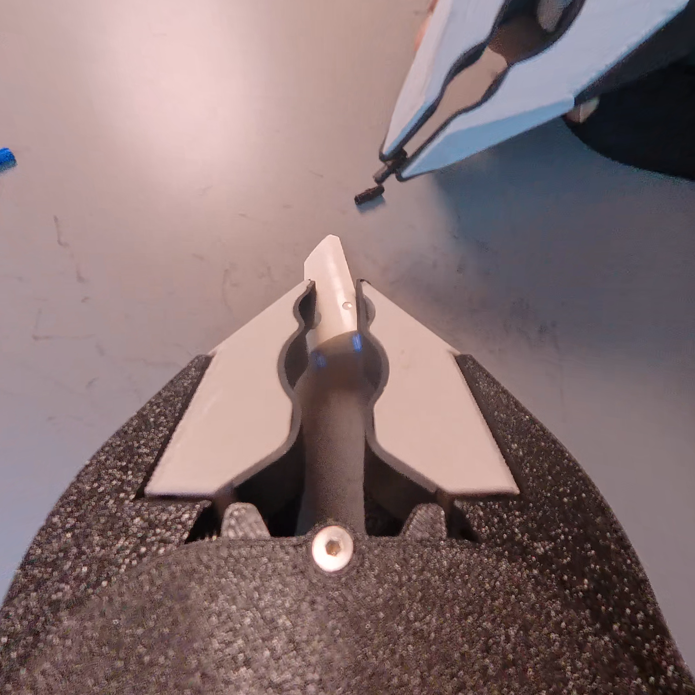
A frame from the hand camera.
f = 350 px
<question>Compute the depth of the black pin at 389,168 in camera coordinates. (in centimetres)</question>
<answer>14.0 cm</answer>
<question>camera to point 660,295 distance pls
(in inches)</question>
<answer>8.0 in</answer>
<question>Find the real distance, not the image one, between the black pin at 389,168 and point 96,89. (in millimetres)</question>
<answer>145 mm</answer>
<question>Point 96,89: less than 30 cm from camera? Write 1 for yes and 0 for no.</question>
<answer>1</answer>
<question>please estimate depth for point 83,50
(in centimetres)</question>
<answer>15.9 cm</answer>
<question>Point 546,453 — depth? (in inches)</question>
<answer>2.9 in</answer>
